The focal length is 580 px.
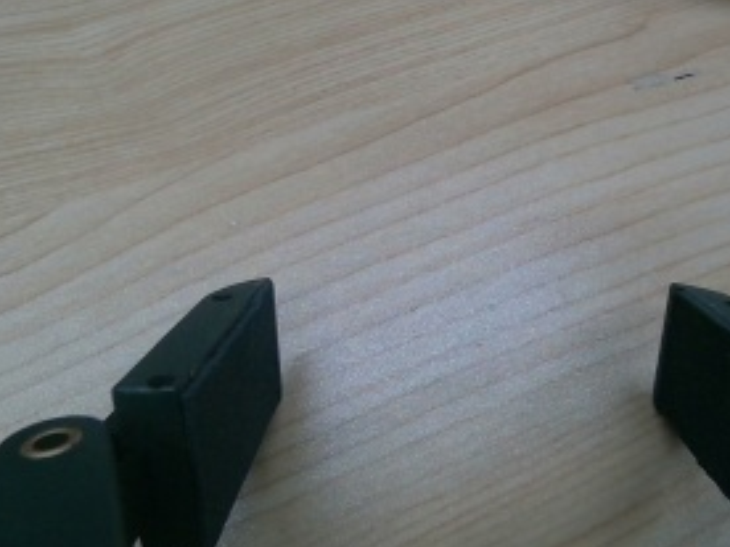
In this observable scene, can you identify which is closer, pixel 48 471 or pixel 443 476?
pixel 48 471

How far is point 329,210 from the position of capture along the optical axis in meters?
0.129

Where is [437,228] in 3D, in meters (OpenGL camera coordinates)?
(0.016, 0.010, -0.124)

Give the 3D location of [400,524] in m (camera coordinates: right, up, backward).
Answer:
(0.006, -0.042, -0.095)

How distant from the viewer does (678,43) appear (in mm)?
149

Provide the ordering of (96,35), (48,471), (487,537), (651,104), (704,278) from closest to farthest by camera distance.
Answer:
(48,471)
(487,537)
(704,278)
(651,104)
(96,35)

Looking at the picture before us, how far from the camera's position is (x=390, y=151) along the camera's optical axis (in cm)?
13.6

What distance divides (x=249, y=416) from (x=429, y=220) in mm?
61

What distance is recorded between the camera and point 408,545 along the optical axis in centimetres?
9.3

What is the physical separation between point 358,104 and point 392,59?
18 mm

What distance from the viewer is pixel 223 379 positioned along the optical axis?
75mm

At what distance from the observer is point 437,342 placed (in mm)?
112

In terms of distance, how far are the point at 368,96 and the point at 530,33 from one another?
5.0cm

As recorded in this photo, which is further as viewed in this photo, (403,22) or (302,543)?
(403,22)

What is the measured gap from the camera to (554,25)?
0.510 feet

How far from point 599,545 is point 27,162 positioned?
14.5 centimetres

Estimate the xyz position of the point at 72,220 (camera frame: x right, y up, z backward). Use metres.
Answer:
(-0.064, 0.011, -0.131)

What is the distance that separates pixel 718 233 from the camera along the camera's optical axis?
0.390 feet

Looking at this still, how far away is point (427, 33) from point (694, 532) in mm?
133

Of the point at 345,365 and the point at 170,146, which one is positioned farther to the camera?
the point at 170,146

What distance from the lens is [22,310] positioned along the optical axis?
12.1cm

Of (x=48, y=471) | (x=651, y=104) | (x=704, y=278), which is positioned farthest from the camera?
(x=651, y=104)
